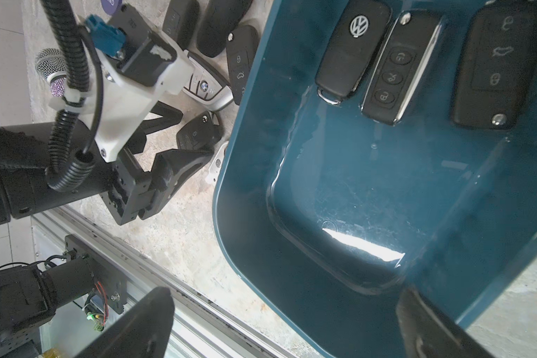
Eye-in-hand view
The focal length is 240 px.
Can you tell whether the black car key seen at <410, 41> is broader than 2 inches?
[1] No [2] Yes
1
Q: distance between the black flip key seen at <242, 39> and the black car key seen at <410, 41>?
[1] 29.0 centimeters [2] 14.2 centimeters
2
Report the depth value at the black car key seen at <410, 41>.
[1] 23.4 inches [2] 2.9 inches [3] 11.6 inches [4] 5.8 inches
4
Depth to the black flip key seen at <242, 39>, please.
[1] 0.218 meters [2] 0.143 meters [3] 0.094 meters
1
